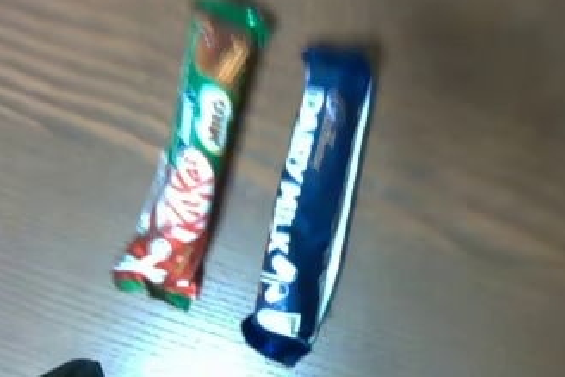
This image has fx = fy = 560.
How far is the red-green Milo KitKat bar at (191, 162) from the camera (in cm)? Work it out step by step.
True size: about 13.9 cm
Opposite edges: (151, 293), (241, 3)
Apparent size = sqrt((241 - 151)^2 + (293 - 3)^2) = 304 px
Depth = focal length * true size / apparent size = 560 * 13.9 / 304 = 25.6 cm
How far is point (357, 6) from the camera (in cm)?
27.3
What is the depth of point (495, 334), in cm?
27.5
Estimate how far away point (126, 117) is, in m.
0.273
